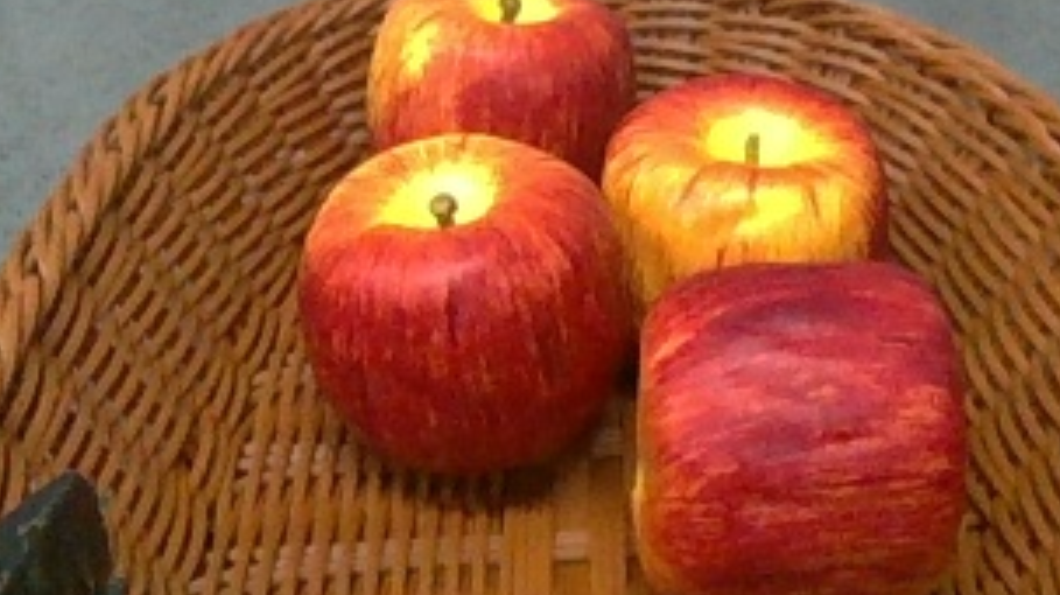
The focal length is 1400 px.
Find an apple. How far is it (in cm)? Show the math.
Pixel: (802, 435)
Edge pixels: (638, 439), (963, 439)
Apparent span = 963 − 638 = 325 px
Physical span ≈ 5.7 cm
Depth = focal length × physical span / apparent span = 1400 × 5.7 / 325 = 24.6 cm
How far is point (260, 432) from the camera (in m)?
0.32
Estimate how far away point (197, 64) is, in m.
0.37
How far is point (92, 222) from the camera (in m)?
0.30
